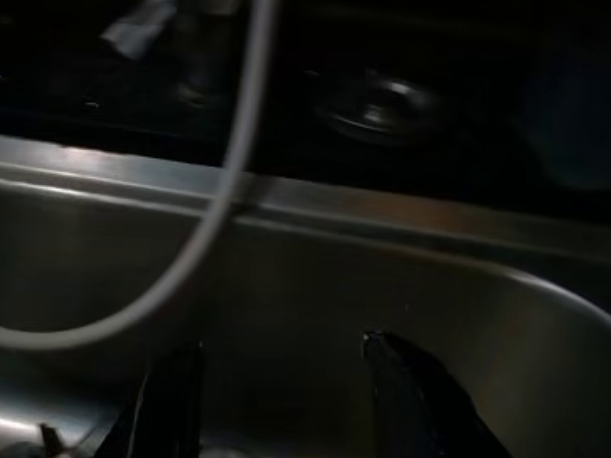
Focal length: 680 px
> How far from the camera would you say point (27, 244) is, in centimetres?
~39.0 centimeters
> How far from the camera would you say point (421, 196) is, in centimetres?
~37.9 centimeters
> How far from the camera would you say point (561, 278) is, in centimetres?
~36.3 centimeters
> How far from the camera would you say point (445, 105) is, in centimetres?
~41.7 centimeters
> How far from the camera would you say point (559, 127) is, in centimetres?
~38.1 centimeters
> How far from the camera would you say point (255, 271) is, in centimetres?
~38.2 centimeters
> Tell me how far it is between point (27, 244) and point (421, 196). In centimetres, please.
~23.0 centimeters
